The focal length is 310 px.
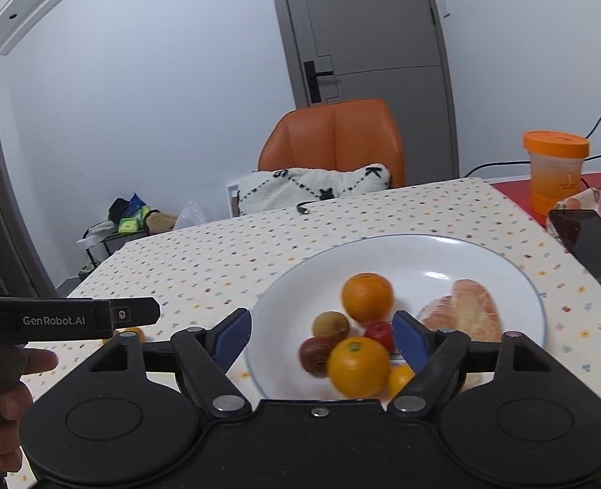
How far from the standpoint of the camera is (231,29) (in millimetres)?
1390

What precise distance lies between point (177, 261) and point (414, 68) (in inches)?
63.42

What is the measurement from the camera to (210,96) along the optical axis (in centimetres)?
157.1

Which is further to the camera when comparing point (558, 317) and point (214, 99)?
point (214, 99)

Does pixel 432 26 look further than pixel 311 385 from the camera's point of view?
Yes

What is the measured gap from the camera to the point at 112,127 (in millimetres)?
1648

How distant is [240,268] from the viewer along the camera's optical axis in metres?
0.38

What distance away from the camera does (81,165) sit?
5.785 feet

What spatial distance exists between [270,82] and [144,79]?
2.634 feet

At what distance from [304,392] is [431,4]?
6.279 feet

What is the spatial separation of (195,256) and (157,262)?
0.07m

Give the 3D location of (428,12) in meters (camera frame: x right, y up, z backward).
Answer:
(0.691, 1.300, -1.253)

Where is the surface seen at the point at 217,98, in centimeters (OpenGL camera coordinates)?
(-48.1, 82.6, -157.4)

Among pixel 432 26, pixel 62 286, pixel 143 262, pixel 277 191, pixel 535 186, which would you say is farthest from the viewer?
pixel 62 286

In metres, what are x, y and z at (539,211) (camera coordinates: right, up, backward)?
(0.329, 0.045, -0.332)

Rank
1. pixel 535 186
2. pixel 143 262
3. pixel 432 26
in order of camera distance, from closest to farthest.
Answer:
pixel 535 186
pixel 143 262
pixel 432 26

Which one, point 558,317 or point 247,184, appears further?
point 247,184

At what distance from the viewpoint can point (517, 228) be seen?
0.30 m

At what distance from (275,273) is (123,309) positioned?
8.04 inches

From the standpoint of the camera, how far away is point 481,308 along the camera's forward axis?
17.8cm

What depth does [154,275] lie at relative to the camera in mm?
417

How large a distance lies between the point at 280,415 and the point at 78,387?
48 mm

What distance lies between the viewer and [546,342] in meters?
0.16
